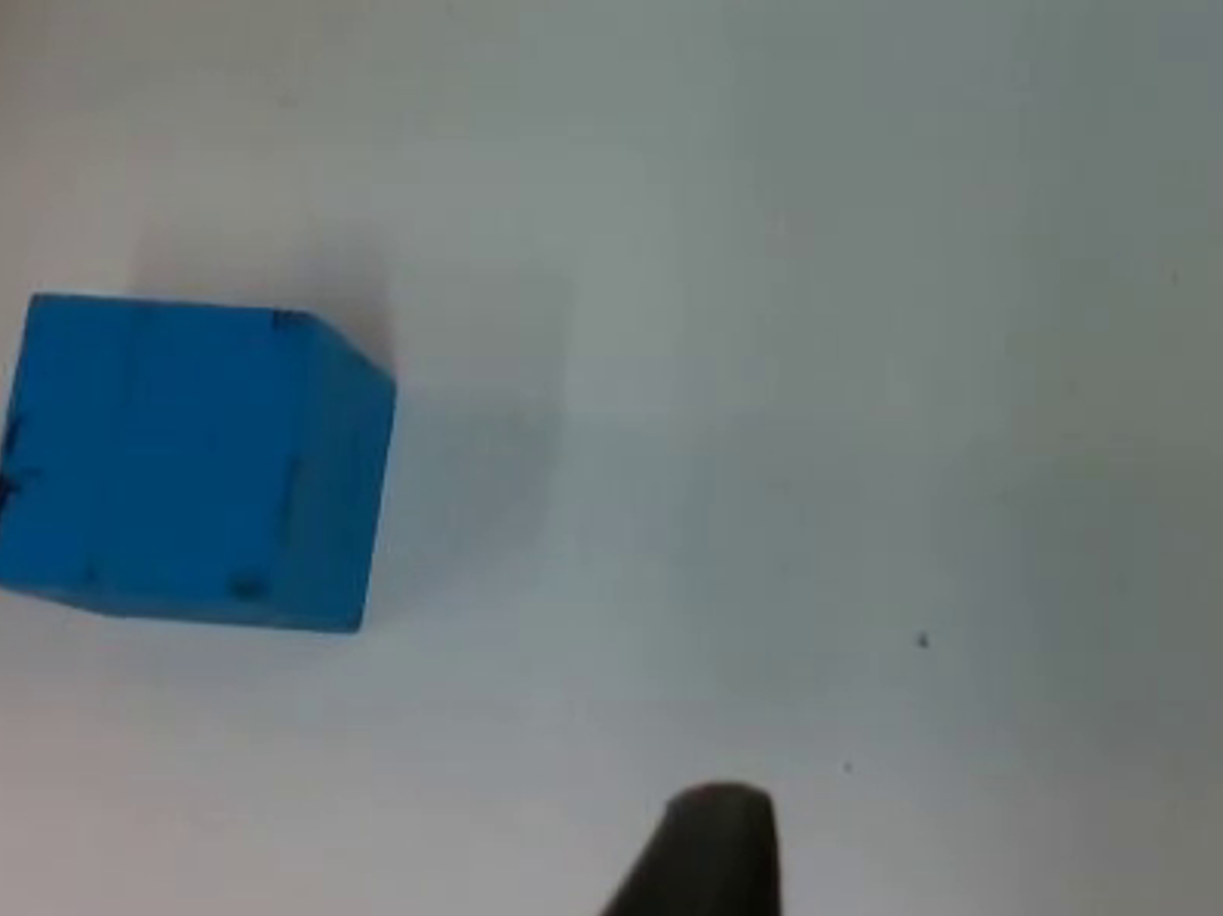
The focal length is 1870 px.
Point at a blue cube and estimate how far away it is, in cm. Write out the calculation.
Pixel: (182, 465)
Endpoints: (3, 437), (382, 484)
Span in the image = √((382 - 3)² + (484 - 437)²) = 382 px
Physical span ≈ 6.5 cm
Depth = focal length · physical span / span in the image = 1870 · 6.5 / 382 = 31.8 cm
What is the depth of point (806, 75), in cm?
37.2
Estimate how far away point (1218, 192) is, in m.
0.363
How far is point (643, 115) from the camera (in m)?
0.372
